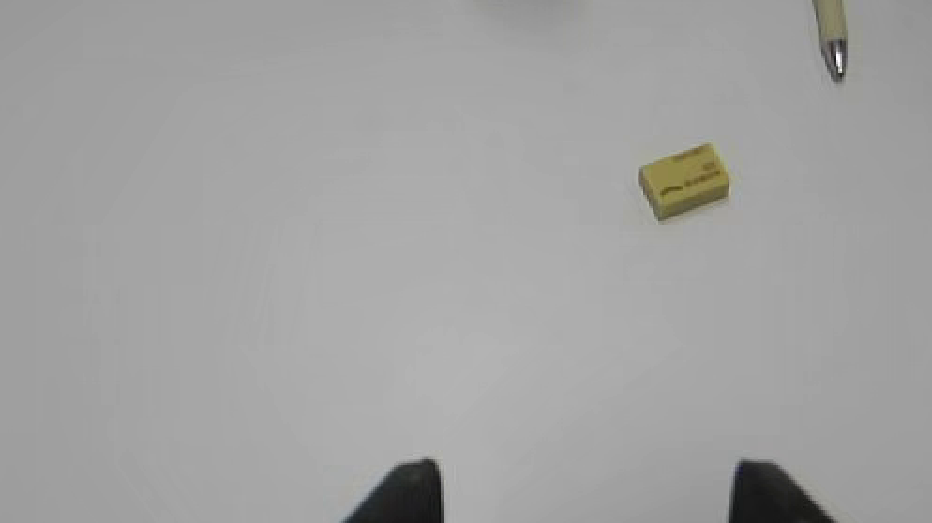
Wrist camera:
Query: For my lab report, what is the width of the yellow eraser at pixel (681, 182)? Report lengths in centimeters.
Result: 3.3
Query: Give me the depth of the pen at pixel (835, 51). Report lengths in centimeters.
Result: 40.6
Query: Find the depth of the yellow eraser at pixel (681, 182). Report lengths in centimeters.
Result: 37.0
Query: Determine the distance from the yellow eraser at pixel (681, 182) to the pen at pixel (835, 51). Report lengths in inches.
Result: 3.9
